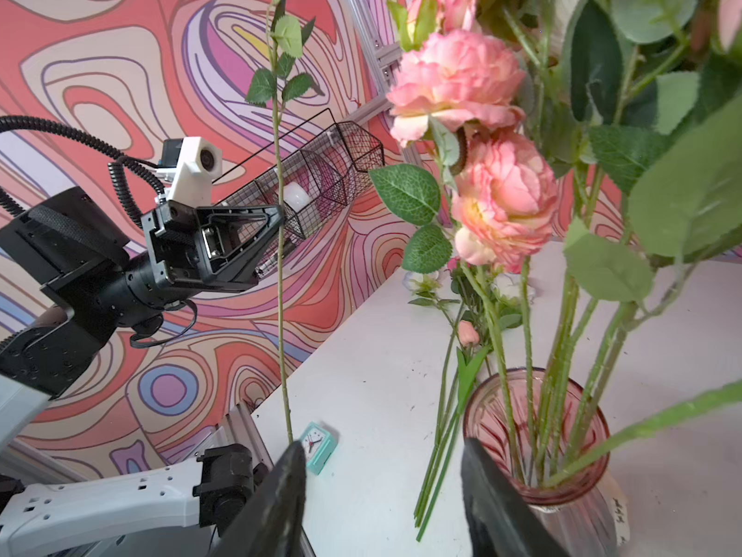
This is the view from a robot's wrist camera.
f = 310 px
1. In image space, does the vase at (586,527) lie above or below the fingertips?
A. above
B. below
B.
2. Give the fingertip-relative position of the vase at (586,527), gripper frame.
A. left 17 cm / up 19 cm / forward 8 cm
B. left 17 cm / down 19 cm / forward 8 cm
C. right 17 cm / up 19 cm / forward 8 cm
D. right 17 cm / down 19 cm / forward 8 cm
D.
